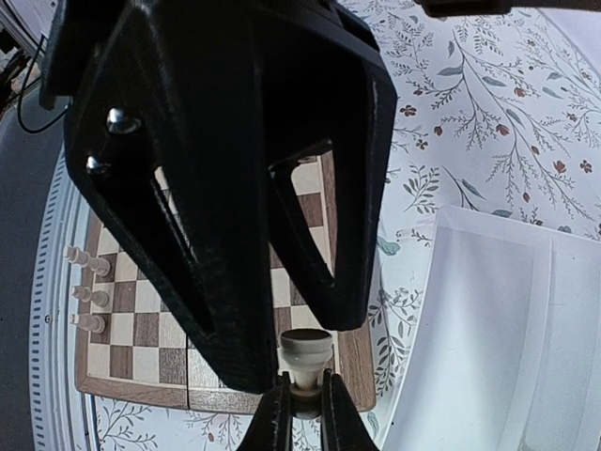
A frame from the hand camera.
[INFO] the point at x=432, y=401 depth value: 20.4cm.
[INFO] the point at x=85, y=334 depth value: 25.6cm.
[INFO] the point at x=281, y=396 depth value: 7.5cm.
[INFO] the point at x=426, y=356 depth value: 22.0cm.
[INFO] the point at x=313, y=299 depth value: 10.3cm.
